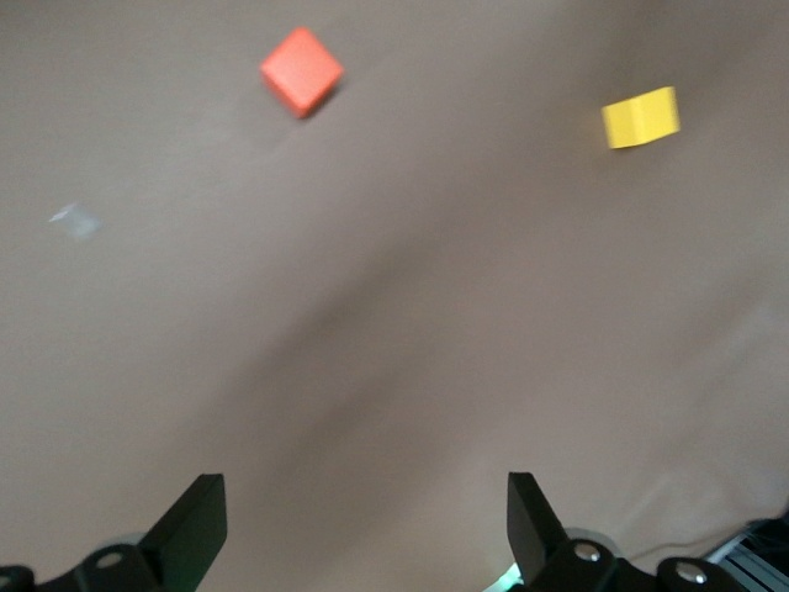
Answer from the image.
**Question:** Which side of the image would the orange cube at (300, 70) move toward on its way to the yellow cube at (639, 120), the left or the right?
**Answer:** right

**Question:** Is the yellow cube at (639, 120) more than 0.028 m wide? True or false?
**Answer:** True.

